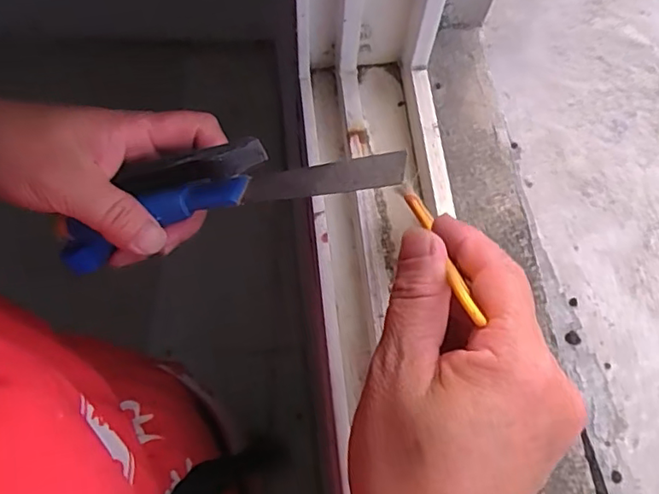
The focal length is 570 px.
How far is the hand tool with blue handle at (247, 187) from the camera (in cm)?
27.3
